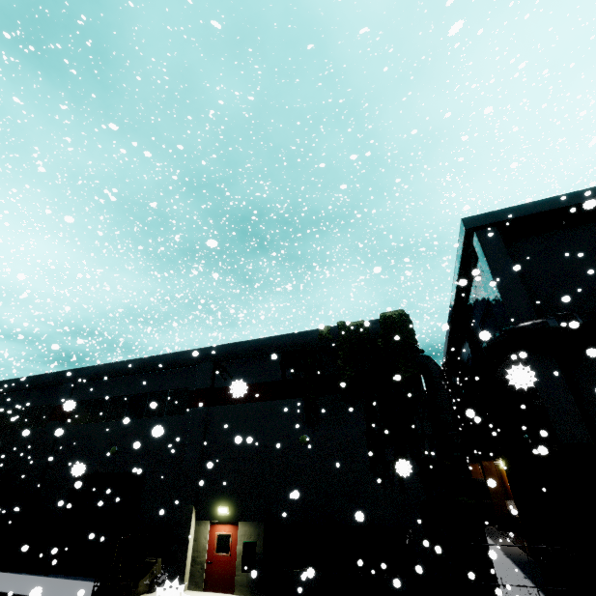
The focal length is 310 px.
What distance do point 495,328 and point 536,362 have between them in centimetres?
598

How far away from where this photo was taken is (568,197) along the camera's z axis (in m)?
14.8

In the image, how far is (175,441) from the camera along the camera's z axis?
16469mm

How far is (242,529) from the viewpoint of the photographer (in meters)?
13.4

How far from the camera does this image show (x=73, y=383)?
21.0 meters

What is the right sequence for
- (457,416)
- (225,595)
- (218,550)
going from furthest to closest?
(457,416) > (218,550) > (225,595)

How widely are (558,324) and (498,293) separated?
2841mm

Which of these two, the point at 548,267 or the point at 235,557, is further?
the point at 548,267

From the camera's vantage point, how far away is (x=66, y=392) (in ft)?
68.0

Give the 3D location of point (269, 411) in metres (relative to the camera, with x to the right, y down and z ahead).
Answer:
(-1.42, 5.70, 15.48)

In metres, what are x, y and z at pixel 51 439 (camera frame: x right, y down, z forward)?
(-15.44, 8.87, 19.27)

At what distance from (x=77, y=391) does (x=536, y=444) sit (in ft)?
88.1

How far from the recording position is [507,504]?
28.6m

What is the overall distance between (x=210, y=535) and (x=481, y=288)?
19.4 meters

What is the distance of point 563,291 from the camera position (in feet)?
45.2

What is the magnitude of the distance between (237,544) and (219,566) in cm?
109

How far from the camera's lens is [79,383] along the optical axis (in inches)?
826

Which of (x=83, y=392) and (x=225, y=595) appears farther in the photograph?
(x=83, y=392)

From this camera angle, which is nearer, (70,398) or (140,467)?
(140,467)

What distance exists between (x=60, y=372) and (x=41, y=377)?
1.90 m

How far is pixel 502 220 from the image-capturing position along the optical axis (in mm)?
15426

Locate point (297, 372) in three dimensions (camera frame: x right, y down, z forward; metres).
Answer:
(-0.07, 3.86, 15.88)

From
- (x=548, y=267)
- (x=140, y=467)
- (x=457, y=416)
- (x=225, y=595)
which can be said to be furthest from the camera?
(x=457, y=416)
